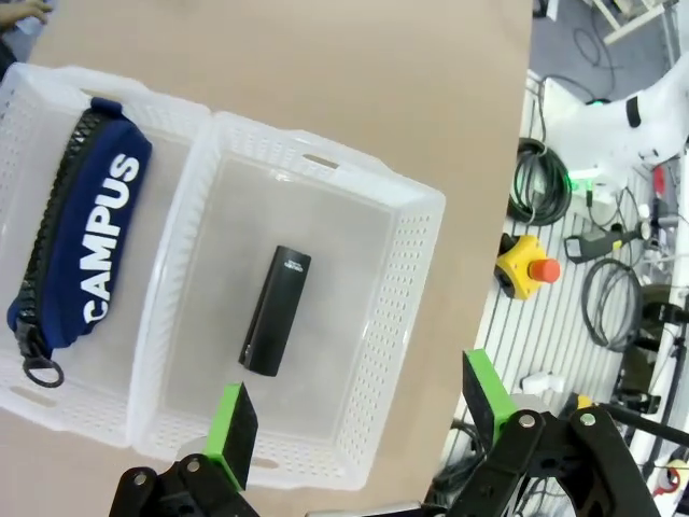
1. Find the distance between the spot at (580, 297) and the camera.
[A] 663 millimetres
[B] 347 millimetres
[A]
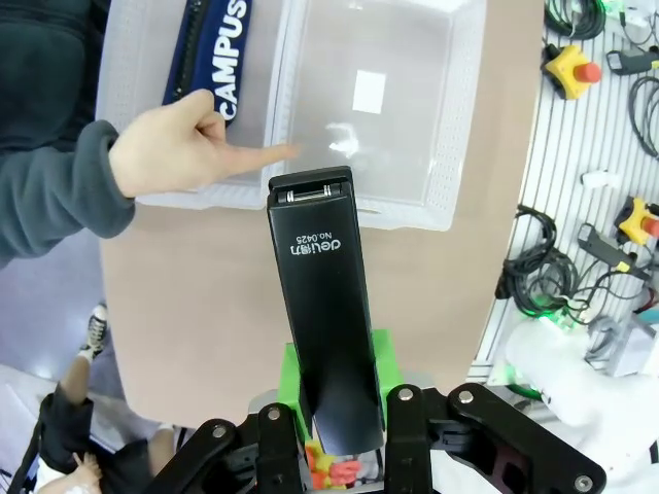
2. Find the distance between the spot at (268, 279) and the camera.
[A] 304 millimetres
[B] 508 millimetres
[B]
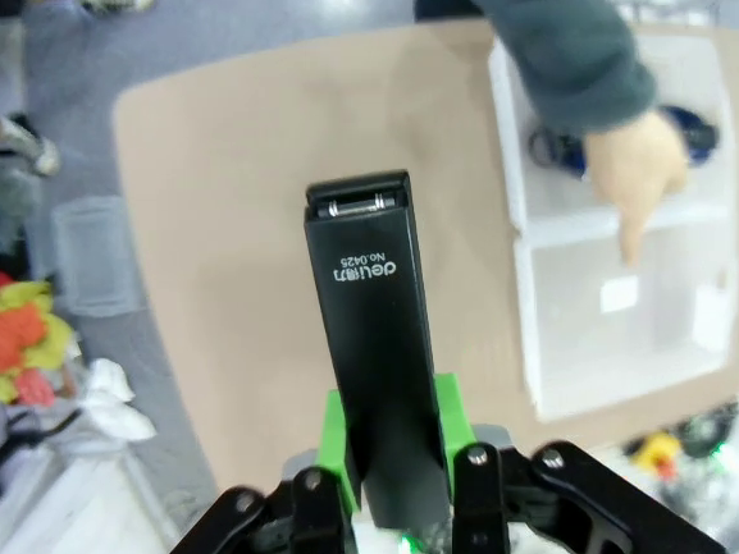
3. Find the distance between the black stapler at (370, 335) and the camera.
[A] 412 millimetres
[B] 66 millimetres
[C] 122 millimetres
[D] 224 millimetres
[C]
